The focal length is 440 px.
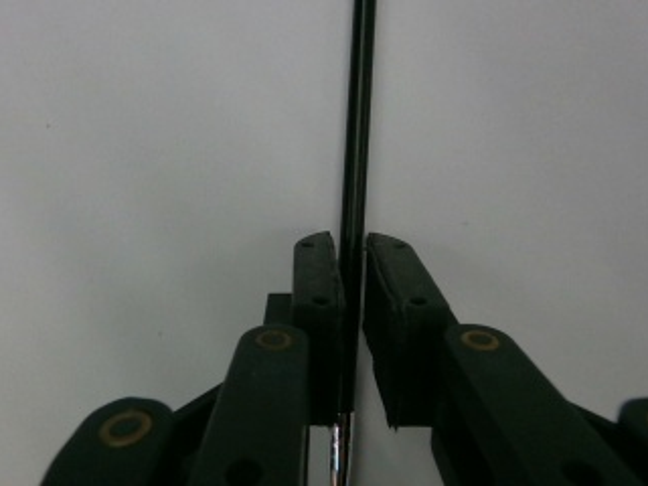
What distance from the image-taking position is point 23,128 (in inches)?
4.41

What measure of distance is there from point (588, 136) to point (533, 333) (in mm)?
52

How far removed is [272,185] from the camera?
112 mm

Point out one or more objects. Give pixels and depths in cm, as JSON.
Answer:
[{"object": "thin black brush handle", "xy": [355, 122], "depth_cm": 11.2}]

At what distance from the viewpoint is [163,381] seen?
10.9 centimetres

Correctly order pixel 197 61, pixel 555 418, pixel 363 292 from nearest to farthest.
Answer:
1. pixel 555 418
2. pixel 363 292
3. pixel 197 61

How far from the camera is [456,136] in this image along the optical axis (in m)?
0.113

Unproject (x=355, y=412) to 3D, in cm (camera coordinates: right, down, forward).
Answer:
(0.7, 3.8, 9.9)

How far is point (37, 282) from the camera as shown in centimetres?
11.0

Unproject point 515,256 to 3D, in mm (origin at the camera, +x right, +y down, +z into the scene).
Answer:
(48, 3, 111)

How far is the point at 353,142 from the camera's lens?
0.366 feet

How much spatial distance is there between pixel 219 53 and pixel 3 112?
0.059 metres

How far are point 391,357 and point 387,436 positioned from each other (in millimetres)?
41

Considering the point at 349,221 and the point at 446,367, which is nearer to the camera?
the point at 446,367

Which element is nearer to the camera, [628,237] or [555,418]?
[555,418]

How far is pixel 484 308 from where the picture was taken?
11.1 cm

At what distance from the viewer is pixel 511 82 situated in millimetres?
113

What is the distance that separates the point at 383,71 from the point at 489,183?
0.128ft
